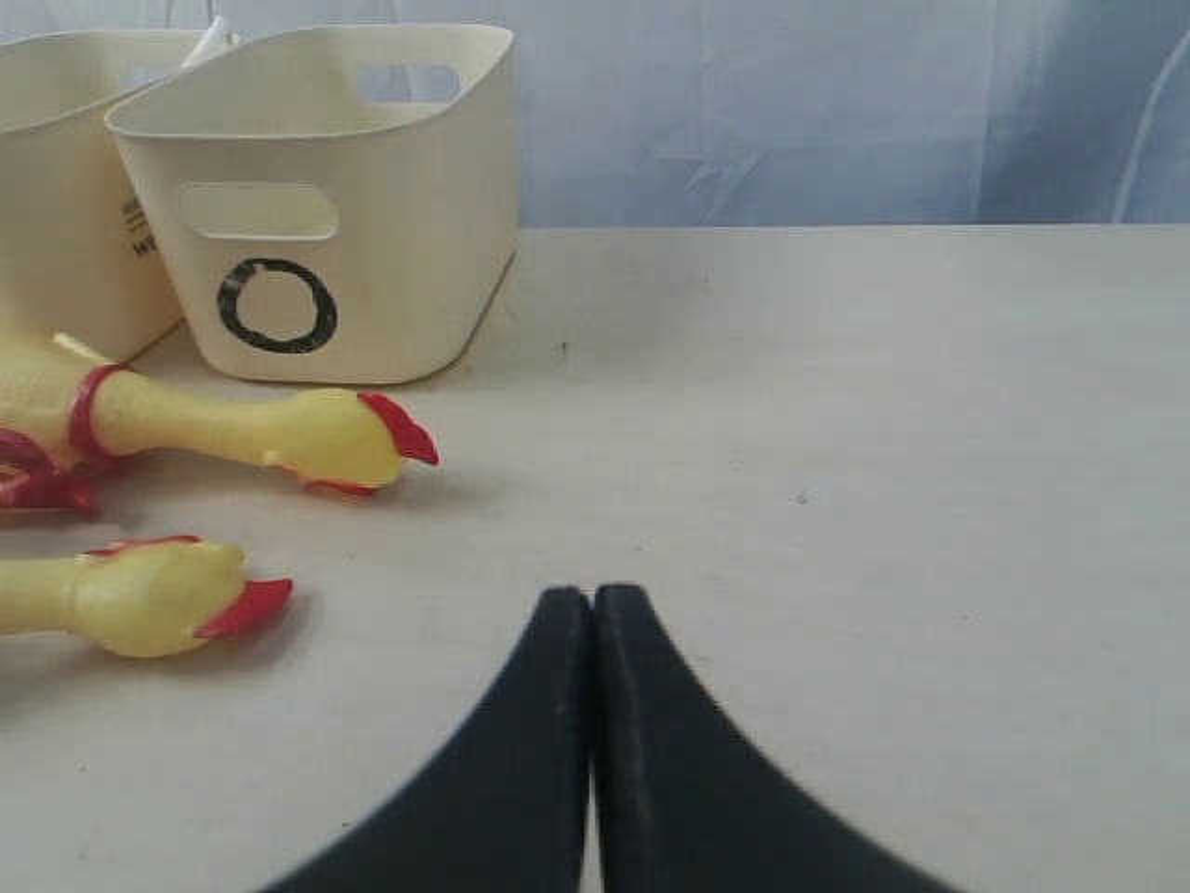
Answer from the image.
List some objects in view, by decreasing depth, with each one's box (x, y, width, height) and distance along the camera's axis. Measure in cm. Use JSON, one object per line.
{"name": "beige plastic bin", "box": [0, 30, 203, 331], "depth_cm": 49.4}
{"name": "beige plastic bin", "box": [108, 24, 409, 361], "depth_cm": 46.3}
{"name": "yellow rubber chicken", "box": [0, 335, 439, 177], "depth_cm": 41.3}
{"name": "yellow rubber chicken", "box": [0, 536, 292, 123], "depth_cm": 34.5}

